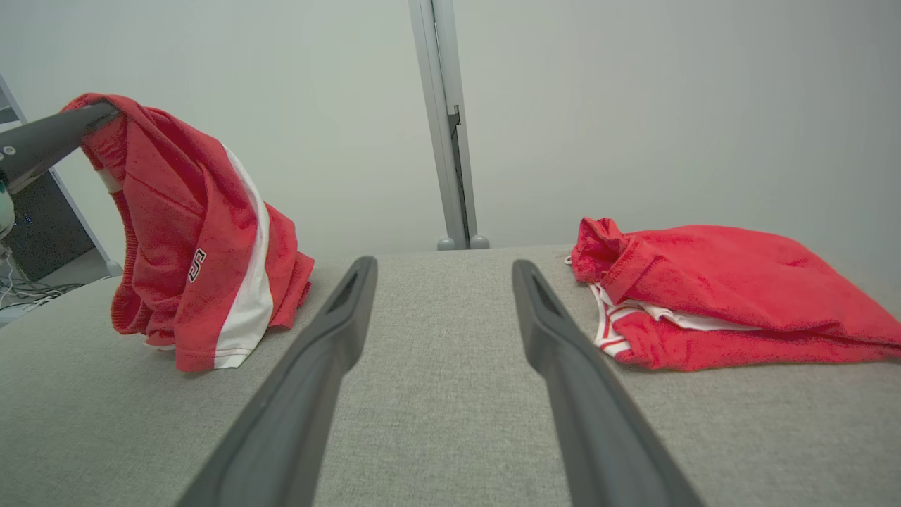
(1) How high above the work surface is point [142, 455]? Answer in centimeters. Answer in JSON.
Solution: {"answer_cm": 0.0}
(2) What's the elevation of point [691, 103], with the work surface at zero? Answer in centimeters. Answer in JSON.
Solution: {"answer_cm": 8.5}
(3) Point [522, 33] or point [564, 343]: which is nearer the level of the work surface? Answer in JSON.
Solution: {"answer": "point [564, 343]"}
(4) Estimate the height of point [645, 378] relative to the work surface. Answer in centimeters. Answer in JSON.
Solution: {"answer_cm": 0.0}
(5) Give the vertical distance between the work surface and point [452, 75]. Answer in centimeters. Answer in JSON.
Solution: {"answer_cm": 16.9}
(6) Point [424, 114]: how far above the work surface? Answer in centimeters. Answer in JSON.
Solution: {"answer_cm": 11.5}
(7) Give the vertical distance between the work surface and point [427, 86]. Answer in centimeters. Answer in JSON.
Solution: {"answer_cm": 15.9}
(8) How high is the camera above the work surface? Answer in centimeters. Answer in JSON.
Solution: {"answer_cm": 18.9}
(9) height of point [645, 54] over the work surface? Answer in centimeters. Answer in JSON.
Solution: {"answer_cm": 16.2}
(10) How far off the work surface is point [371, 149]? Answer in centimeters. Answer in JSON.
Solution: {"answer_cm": 6.6}
